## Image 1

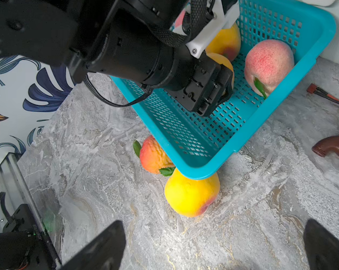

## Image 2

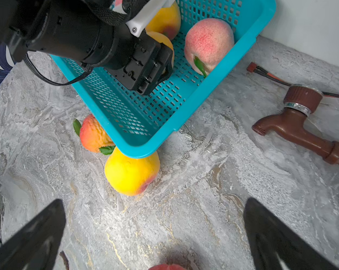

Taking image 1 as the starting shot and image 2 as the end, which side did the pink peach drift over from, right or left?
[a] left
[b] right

b

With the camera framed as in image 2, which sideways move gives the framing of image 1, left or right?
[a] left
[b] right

a

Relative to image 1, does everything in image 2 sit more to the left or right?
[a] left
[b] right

a

